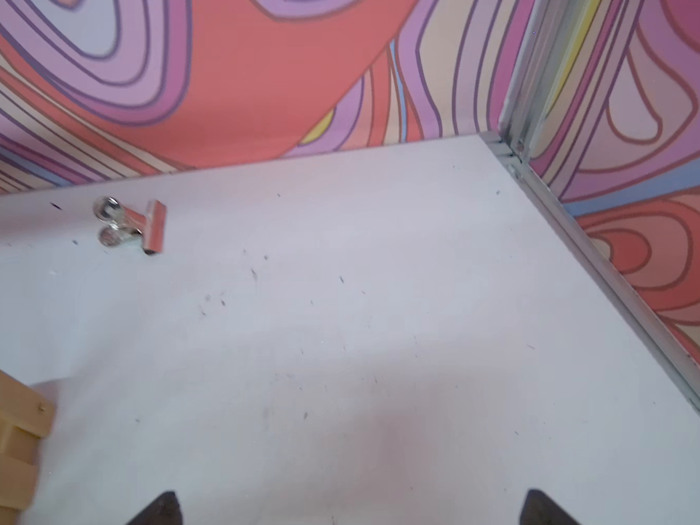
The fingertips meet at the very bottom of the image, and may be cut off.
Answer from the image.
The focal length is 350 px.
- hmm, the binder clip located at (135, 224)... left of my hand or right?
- Should be left.
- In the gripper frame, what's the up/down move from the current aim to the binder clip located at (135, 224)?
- 0.010 metres up relative to the gripper axis.
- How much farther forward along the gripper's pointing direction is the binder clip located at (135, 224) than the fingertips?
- Roughly 0.256 metres ahead of the tips.
